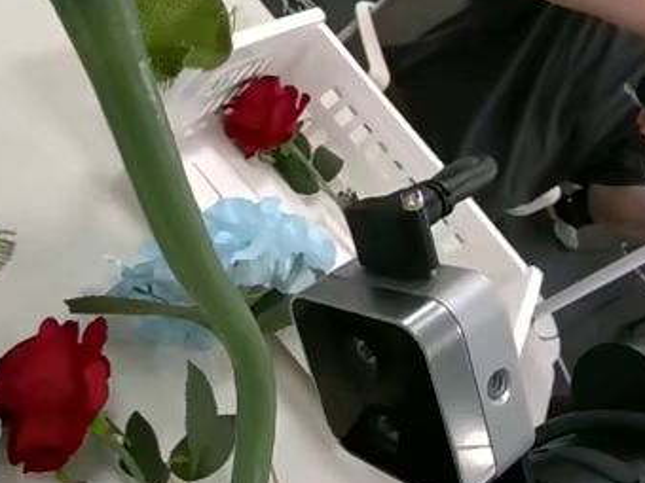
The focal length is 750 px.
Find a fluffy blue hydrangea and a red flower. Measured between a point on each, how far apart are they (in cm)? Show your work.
Fluffy blue hydrangea: pixel (253, 243), depth ≈ 48.7 cm
Red flower: pixel (48, 394), depth ≈ 40.5 cm
Offset in the image plane ≈ 13.8 cm
Depth offset = 48.7 - 40.5 = 8.2 cm
Straight-line distance = √(offset in the image plane² + depth offset²) = √(13.8² + 8.2²) = 16.1 cm
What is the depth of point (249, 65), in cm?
69.5
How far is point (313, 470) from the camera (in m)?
0.57
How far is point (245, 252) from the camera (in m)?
0.48
